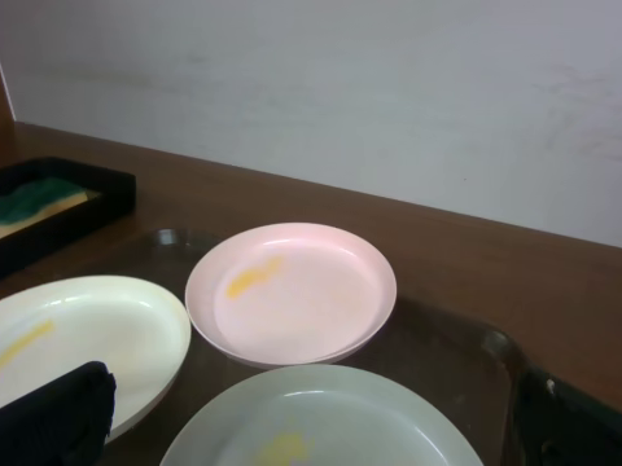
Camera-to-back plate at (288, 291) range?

roughly 40 cm

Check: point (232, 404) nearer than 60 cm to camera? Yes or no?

yes

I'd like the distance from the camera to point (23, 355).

roughly 33 cm

